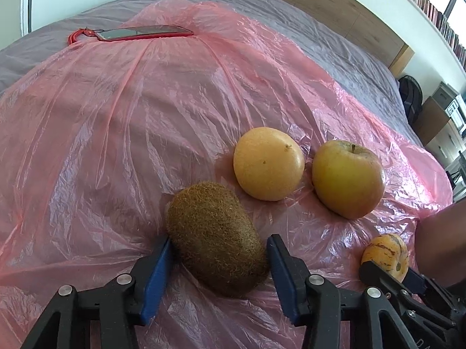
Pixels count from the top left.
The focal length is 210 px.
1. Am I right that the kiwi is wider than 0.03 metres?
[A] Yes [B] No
A
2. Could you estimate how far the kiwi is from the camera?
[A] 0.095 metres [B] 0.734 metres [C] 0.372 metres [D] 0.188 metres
A
